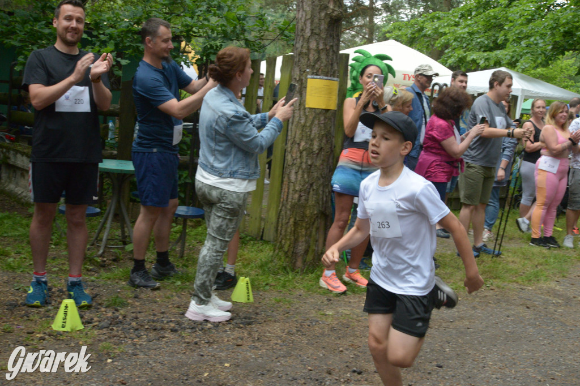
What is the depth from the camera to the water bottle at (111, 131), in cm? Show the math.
Edge pixels: (111, 120), (110, 139)
Physical span across the line of sight ≈ 27.4 cm
Span in the image = sqrt((111 - 110)^2 + (139 - 120)^2) = 19 px
Focal length ≈ 540 px
Distance from the camera = focal length * physical span / span in the image = 540 * 27.4 / 19 = 778.7 cm
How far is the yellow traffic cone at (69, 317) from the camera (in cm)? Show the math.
Edge pixels: (67, 299), (67, 331)
Physical span across the line of sight ≈ 22.6 cm
Span in the image = 331 - 299 = 32 px
Distance from the camera = focal length * physical span / span in the image = 540 * 22.6 / 32 = 381.4 cm
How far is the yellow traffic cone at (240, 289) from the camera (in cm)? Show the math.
Edge pixels: (242, 276), (242, 302)
Physical span across the line of sight ≈ 23.0 cm
Span in the image = 302 - 276 = 26 px
Distance from the camera = focal length * physical span / span in the image = 540 * 23.0 / 26 = 477.7 cm
